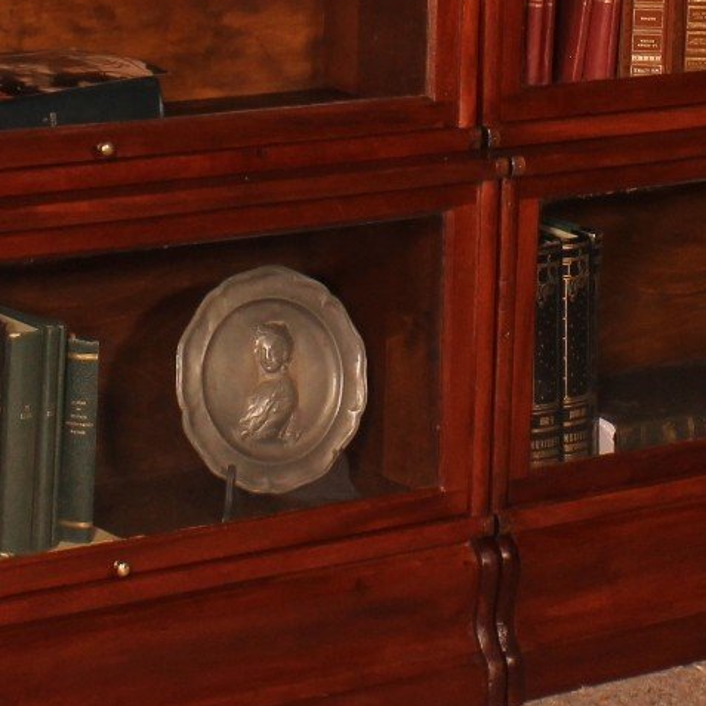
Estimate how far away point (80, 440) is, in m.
2.893
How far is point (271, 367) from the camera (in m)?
3.035
